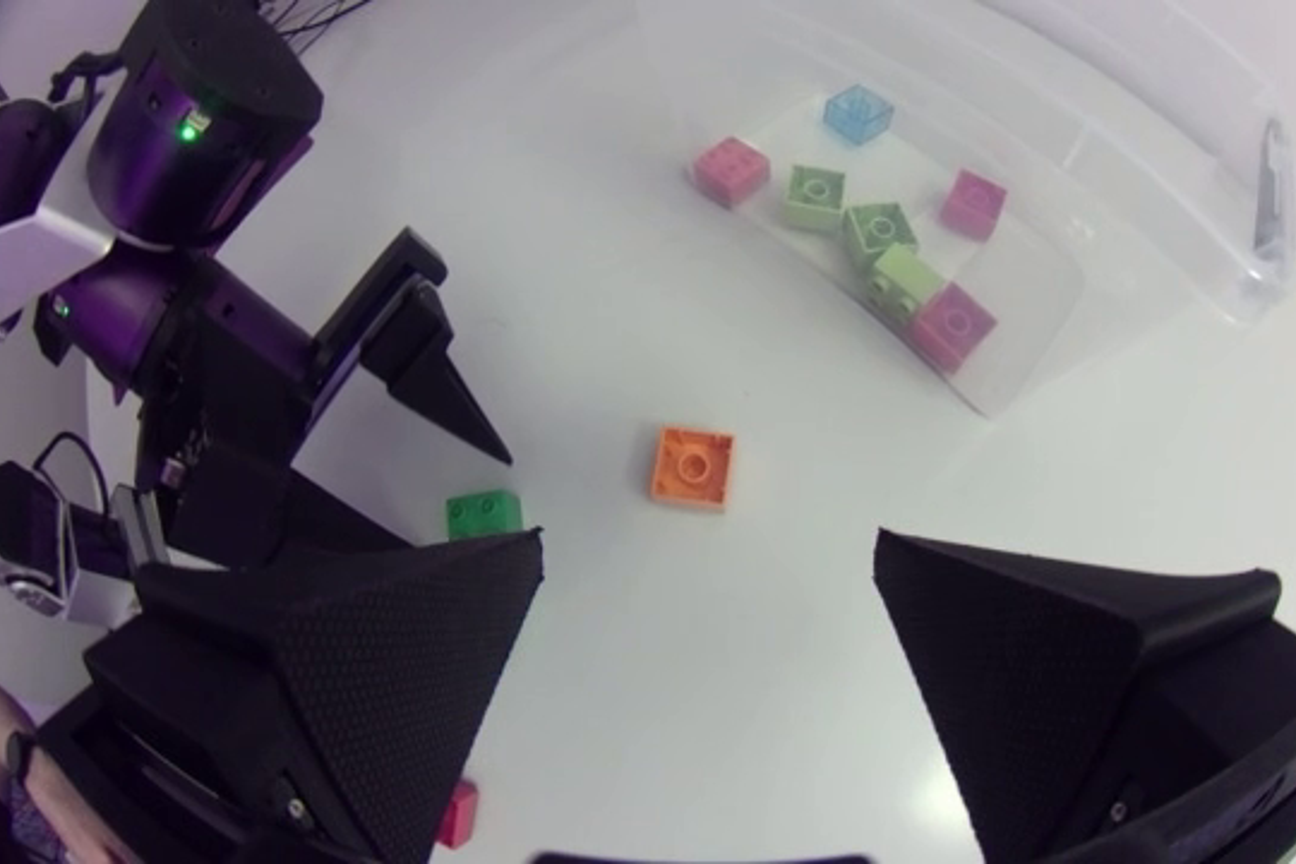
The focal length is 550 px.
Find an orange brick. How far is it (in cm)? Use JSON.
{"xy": [692, 476], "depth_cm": 23.5}
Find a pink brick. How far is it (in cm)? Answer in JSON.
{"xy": [733, 166], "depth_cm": 26.3}
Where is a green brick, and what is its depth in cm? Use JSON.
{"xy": [483, 514], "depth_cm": 22.6}
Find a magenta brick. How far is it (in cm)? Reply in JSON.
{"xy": [954, 325], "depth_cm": 22.1}
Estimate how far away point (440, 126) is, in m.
0.358
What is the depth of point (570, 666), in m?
0.220
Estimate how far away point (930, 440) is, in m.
0.250
